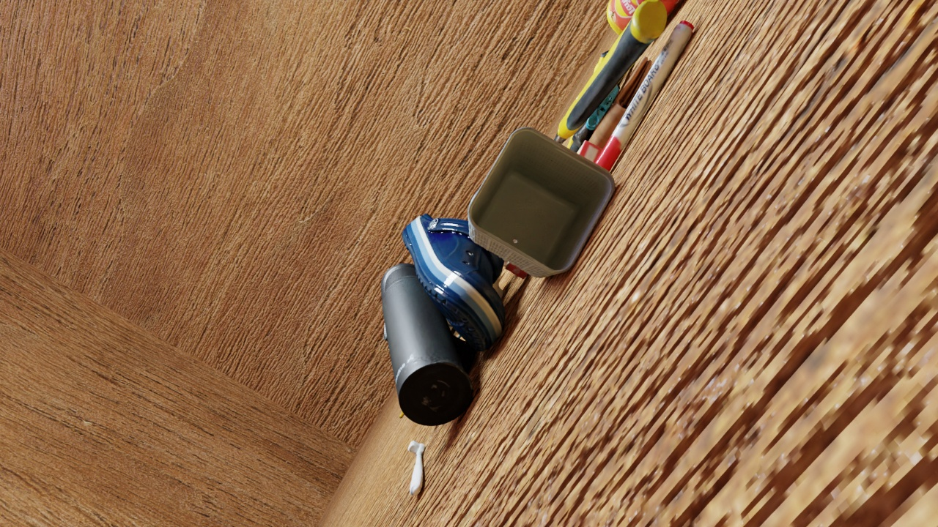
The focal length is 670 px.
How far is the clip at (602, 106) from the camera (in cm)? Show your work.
Opposite edges: (619, 86), (587, 129)
Actual span across the view ~ 6.1 cm
Span in the image = sqrt((619 - 587)**2 + (129 - 86)**2) = 54 px
Depth = focal length * actual span / span in the image = 670 * 6.1 / 54 = 75.7 cm
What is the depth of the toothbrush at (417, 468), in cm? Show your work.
Opposite edges: (416, 441), (413, 495)
Actual span across the view ~ 5.5 cm
Span in the image = sqrt((416 - 413)**2 + (495 - 441)**2) = 54 px
Depth = focal length * actual span / span in the image = 670 * 5.5 / 54 = 68.2 cm
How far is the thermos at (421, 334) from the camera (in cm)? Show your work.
Opposite edges: (407, 263), (442, 424)
Actual span across the view ~ 17.6 cm
Span in the image = sqrt((442 - 407)**2 + (424 - 263)**2) = 165 px
Depth = focal length * actual span / span in the image = 670 * 17.6 / 165 = 71.5 cm
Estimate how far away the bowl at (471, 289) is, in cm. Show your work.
Opposite edges: (476, 246), (481, 343)
Actual span across the view ~ 12.7 cm
Span in the image = sqrt((481 - 476)**2 + (343 - 246)**2) = 97 px
Depth = focal length * actual span / span in the image = 670 * 12.7 / 97 = 87.7 cm
